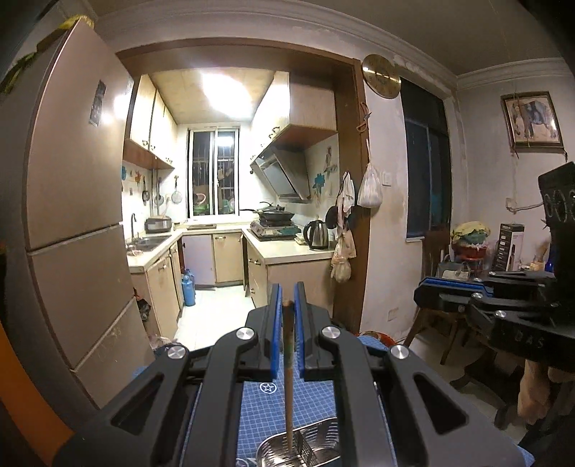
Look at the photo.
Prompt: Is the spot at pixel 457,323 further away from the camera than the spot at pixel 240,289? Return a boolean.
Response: False

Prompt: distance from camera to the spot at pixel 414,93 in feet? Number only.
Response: 4.5

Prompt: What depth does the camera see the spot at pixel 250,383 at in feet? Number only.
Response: 1.5

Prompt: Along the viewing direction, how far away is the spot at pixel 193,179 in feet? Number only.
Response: 9.8

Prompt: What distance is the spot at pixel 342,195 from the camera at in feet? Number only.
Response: 4.4

